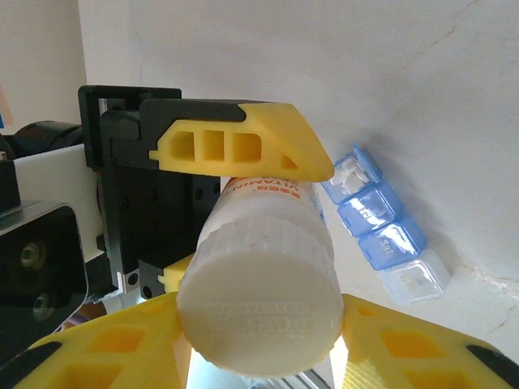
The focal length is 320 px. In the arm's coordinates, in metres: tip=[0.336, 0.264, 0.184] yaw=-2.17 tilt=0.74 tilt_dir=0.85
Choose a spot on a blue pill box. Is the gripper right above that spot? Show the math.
Blue pill box: pixel (381, 231)
Where the gripper would land: (262, 308)
Error right in the image ≈ -0.022 m (as if seen from straight overhead; perspective puts the point's pixel right of the landing spot)
Error up in the image ≈ -0.043 m (as if seen from straight overhead; perspective puts the point's pixel above the landing spot)
Image right, in the arm's axes = (cos(yaw), sin(yaw)) = (cos(-2.17), sin(-2.17)) = (-0.564, -0.826)
Image up, in the arm's axes = (-sin(yaw), cos(yaw)) = (0.826, -0.564)
Move = error right * image right + error up * image up = -0.022 * (-0.564, -0.826) + (-0.043) * (0.826, -0.564) = (-0.023, 0.042) m
Goal = tip + move = (0.336, 0.264) + (-0.023, 0.042) = (0.313, 0.306) m
Distance to move = sqrt((-0.023)^2 + 0.042^2) = 0.048 m
Lined up (within 0.02 m)? 0.048 >= 0.02, so no
